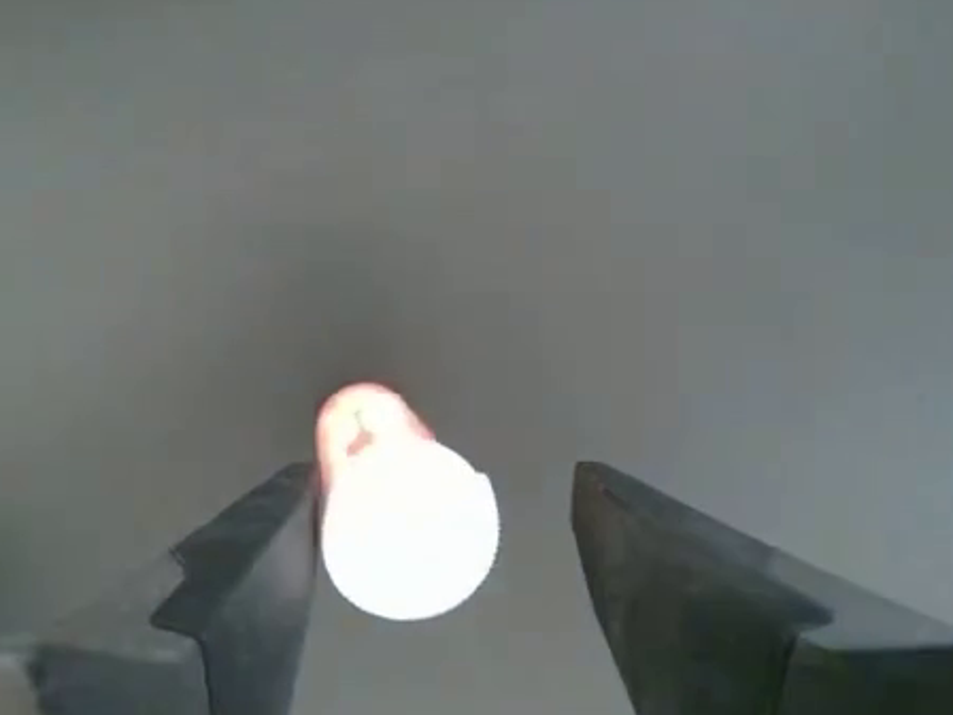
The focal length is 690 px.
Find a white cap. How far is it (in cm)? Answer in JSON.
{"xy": [411, 516], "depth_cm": 10.5}
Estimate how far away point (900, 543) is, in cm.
19.1
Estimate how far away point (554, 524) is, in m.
0.178
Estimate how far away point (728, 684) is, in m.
0.064
